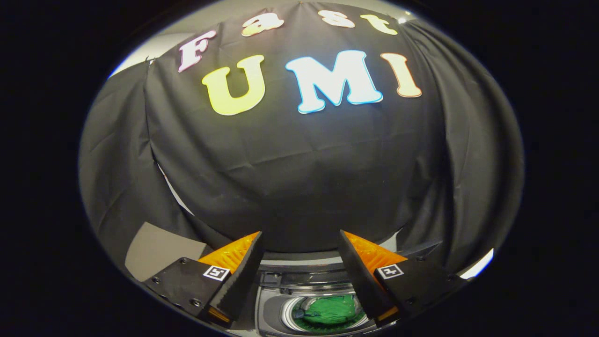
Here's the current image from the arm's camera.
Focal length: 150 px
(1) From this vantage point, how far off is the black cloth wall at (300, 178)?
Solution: 71.8 centimeters.
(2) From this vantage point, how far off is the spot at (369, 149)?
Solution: 63.3 centimeters.
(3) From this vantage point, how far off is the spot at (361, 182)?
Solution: 71.4 centimeters.
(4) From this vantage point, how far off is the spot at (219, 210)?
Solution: 81.0 centimeters.
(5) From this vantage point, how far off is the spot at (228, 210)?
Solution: 81.7 centimeters.
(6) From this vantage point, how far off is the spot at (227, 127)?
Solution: 61.8 centimeters.
